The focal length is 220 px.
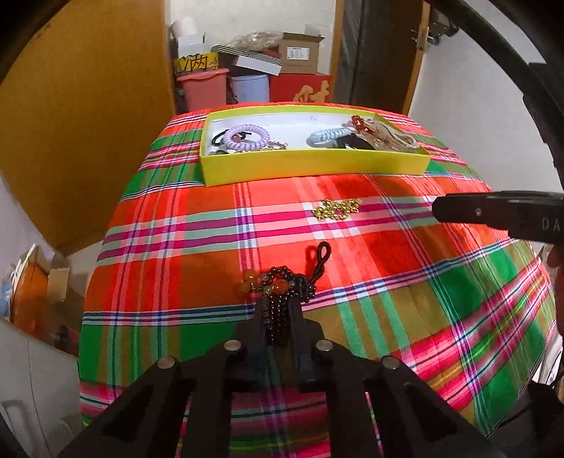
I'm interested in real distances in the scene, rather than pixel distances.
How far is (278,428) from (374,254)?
0.448 feet

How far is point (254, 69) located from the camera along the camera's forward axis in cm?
74.4

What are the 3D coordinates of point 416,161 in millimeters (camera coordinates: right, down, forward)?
(171, -106, 218)

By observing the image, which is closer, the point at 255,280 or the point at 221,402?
the point at 221,402

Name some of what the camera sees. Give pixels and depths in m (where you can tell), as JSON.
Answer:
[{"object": "dark beaded bracelet", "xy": [282, 292]}, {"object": "plaid cloth", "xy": [387, 282], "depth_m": 0.142}, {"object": "yellow box", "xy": [313, 169], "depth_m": 0.208}]

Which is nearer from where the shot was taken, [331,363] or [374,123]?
[331,363]

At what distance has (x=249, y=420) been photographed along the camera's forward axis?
8.7cm

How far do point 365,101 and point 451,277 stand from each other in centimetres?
207.8

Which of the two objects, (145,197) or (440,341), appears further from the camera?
(145,197)

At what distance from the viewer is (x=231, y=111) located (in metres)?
0.268

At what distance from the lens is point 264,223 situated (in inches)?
6.75

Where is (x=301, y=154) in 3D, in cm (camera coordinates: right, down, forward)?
(2.1, -8.6, 19.1)

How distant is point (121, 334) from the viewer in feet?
0.356

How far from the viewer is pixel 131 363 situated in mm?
98

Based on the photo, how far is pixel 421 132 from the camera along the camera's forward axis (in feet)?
1.184

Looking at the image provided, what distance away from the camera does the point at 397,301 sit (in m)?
0.133

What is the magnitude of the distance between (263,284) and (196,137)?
0.255 metres

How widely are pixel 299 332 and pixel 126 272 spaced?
0.137 m
